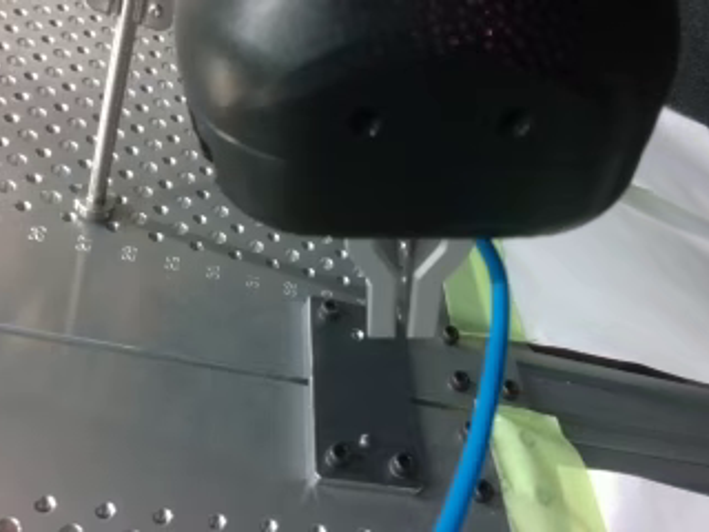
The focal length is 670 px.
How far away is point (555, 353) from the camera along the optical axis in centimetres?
39.9

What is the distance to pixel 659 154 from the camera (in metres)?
0.696

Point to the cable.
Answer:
[495,349]

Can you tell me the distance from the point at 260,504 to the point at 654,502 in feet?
0.660

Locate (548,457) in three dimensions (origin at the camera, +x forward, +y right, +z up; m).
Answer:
(0.328, 0.095, -0.094)

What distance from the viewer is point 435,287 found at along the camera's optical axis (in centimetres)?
15.5

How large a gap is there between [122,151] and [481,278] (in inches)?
8.68

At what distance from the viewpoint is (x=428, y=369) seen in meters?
0.344

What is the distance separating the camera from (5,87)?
36.1 centimetres

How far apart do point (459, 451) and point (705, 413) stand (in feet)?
0.669

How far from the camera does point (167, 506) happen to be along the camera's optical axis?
0.806ft

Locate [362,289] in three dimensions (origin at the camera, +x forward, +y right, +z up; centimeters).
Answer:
(36.5, 0.4, -1.3)

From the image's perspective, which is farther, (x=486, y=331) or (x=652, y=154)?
(x=652, y=154)

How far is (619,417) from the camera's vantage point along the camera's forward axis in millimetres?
391

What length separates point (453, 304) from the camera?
0.387m

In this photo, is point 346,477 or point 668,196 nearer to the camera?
point 346,477

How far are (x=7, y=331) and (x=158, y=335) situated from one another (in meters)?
0.059

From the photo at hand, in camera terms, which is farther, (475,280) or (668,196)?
(668,196)
